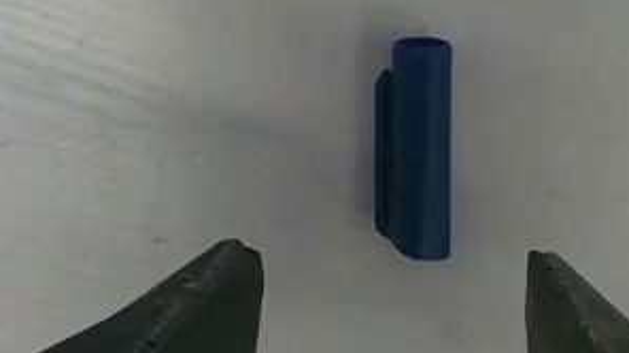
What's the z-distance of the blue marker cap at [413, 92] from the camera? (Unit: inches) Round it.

7 in or so.

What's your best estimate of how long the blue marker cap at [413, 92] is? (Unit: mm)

Roughly 42 mm at its longest.

